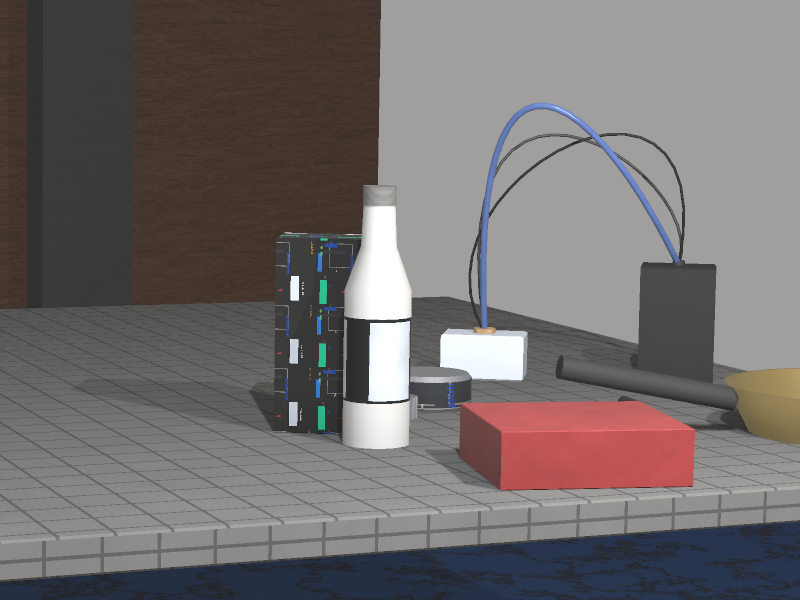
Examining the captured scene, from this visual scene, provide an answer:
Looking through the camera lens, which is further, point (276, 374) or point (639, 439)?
point (276, 374)

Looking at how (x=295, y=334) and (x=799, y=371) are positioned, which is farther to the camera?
(x=799, y=371)

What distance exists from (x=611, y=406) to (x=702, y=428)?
8.72 inches

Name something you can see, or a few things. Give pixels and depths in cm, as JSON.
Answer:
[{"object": "bottle", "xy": [377, 332], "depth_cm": 208.2}, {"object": "can", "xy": [440, 388], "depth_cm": 229.9}]

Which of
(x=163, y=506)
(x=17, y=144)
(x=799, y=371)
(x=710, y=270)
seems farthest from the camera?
(x=17, y=144)

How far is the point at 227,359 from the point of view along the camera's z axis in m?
2.67

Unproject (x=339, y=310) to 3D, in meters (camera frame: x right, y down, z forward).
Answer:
(-0.055, 0.010, 2.154)

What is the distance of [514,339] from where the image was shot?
8.281 feet

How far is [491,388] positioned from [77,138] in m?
2.23

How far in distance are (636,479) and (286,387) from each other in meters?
0.39

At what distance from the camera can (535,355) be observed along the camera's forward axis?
274.8 cm

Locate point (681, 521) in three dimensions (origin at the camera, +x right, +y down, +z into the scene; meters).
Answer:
(0.227, 0.178, 1.906)

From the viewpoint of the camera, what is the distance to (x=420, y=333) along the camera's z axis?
9.638 feet

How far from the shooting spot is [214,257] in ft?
20.79

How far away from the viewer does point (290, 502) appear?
1842 mm

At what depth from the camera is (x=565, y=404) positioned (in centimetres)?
205.2

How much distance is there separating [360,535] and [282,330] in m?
0.40

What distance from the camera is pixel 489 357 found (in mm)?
2530
